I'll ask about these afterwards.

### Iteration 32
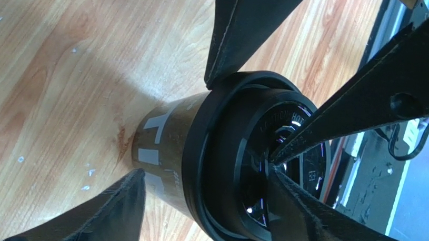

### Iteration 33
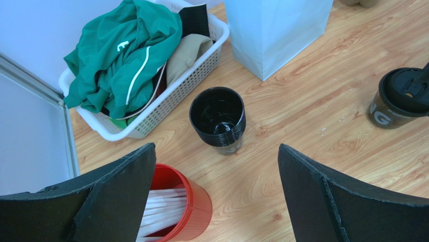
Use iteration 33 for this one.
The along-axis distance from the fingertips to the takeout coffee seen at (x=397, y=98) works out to 17cm.
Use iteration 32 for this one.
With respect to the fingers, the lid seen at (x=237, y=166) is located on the right.
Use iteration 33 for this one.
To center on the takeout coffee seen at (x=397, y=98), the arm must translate right.
